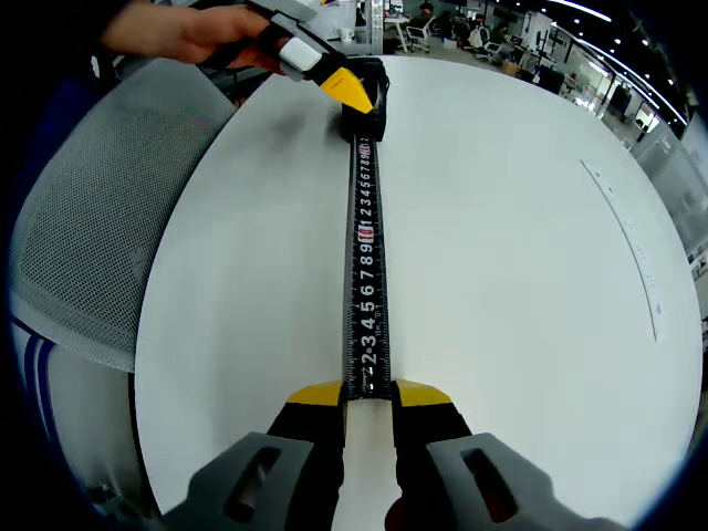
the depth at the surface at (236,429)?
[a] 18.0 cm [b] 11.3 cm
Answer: [b] 11.3 cm
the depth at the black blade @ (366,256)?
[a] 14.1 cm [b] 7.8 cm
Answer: [a] 14.1 cm
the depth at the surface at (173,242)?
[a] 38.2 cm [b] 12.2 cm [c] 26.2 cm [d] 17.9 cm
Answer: [d] 17.9 cm
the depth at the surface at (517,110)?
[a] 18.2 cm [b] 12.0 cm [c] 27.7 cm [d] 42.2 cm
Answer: [c] 27.7 cm
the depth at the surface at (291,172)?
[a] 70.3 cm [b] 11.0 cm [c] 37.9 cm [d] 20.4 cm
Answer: [d] 20.4 cm
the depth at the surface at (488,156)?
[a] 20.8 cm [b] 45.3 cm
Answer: [a] 20.8 cm
